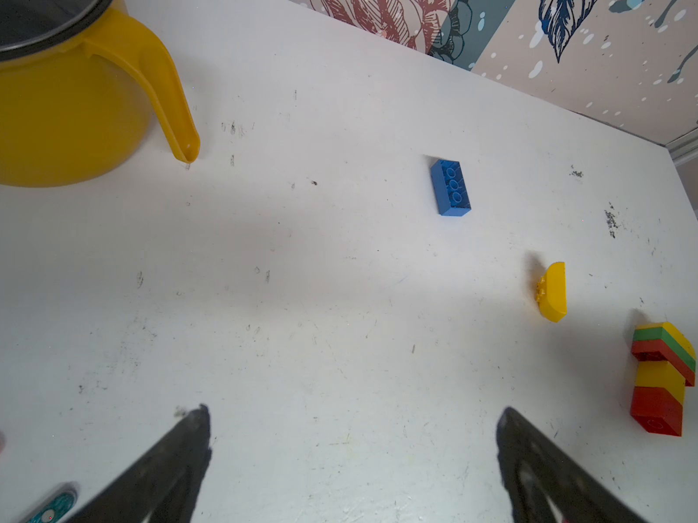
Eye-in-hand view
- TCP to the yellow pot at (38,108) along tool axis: 12.5 centimeters
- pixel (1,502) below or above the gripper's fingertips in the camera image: below
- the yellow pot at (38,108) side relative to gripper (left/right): left
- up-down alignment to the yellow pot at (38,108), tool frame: up by 8.3 centimeters
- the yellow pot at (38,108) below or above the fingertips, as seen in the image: above
